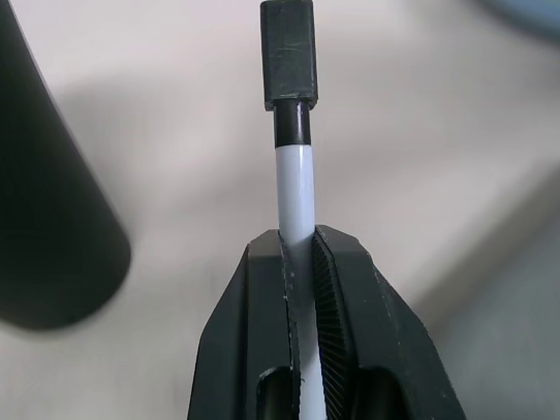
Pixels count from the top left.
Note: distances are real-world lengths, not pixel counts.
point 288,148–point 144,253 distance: 0.10m.
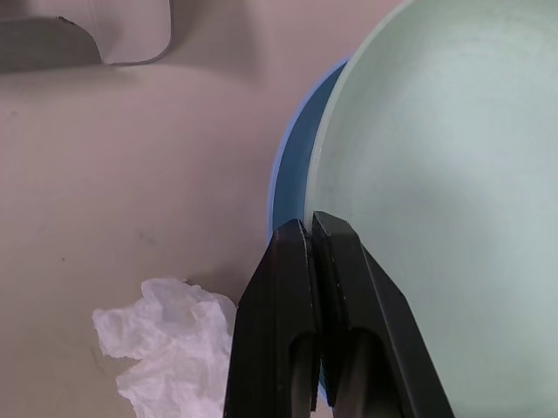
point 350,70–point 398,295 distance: 0.07m.
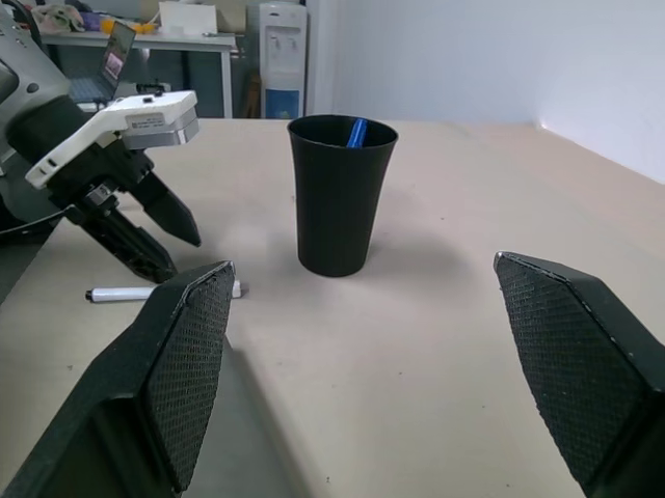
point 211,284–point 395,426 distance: 0.16m.
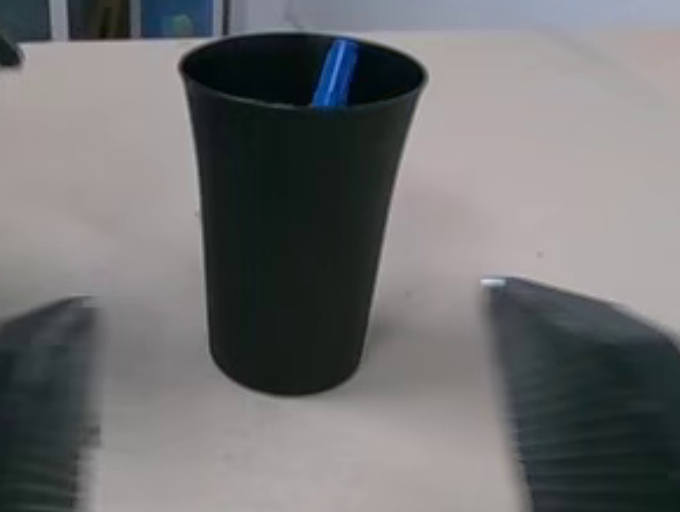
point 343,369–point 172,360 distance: 0.06m.
